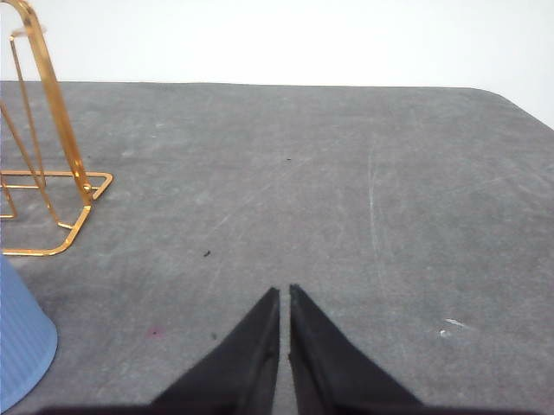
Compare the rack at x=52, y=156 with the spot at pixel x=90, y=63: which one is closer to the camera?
The rack at x=52, y=156
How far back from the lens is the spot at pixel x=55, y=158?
441 millimetres
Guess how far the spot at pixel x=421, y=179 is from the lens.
425 millimetres
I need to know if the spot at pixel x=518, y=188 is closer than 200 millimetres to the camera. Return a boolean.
False
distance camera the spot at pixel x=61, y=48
656 millimetres
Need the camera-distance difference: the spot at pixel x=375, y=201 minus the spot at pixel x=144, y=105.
-204 millimetres
